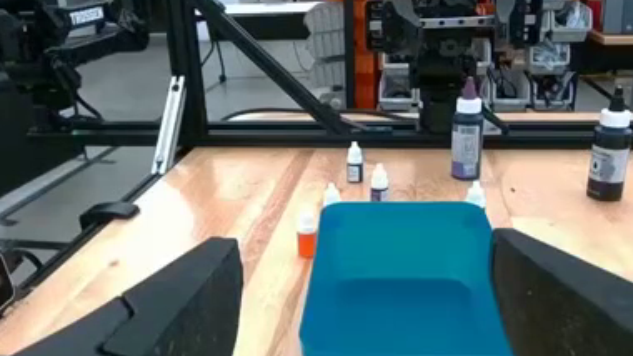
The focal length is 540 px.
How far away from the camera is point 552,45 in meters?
2.590

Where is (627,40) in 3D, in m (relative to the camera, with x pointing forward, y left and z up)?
(2.298, -1.347, 0.596)

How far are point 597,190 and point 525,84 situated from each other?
229.1 cm

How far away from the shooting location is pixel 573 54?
2.690 metres

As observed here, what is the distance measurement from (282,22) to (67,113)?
3809 millimetres

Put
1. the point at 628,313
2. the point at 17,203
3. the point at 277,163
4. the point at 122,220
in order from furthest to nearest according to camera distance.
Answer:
1. the point at 17,203
2. the point at 277,163
3. the point at 122,220
4. the point at 628,313

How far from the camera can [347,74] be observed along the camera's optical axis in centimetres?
305.1

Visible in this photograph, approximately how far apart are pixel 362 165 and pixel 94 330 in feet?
2.101

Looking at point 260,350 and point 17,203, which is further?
point 17,203

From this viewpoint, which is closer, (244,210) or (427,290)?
(427,290)

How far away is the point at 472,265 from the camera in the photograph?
41.7 cm

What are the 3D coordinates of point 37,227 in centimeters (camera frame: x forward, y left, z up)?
(310.8, 160.2, -28.1)

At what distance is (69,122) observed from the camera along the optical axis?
933mm

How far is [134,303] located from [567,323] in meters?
0.062

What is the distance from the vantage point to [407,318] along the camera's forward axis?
402mm

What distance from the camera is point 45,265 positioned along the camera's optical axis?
52.0 cm

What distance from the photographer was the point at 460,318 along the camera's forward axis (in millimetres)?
398

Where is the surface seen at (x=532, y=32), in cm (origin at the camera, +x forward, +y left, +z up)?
(71.5, -29.0, 19.6)

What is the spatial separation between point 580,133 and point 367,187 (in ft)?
1.115

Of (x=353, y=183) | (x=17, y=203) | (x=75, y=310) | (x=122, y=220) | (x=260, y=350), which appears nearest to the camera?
(x=260, y=350)

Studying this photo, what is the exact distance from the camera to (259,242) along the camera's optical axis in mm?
548

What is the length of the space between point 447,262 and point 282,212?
0.782 feet

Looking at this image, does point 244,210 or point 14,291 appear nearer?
point 14,291
